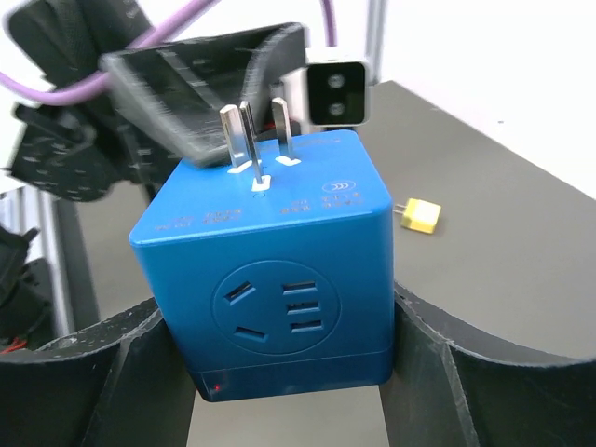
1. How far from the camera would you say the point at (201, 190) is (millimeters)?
96mm
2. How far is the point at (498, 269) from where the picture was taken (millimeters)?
475mm
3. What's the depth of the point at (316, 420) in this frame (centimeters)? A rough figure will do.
37cm
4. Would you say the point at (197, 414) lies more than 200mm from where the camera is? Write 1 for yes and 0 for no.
1
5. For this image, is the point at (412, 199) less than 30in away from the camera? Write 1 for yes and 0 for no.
1
